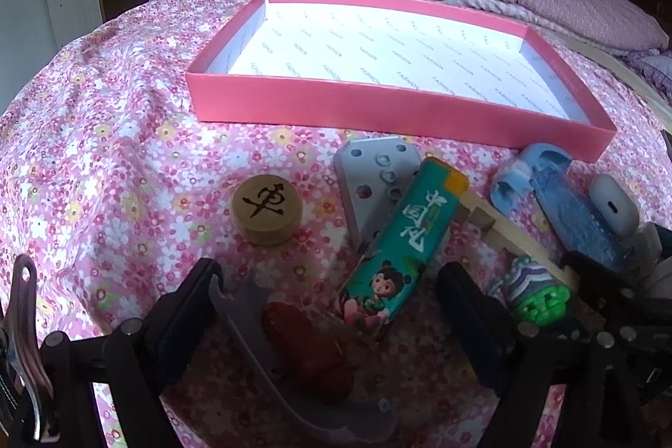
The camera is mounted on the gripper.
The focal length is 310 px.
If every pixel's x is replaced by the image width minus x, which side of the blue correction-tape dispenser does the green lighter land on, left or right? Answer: Right.
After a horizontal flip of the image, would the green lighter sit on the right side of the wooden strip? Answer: Yes.
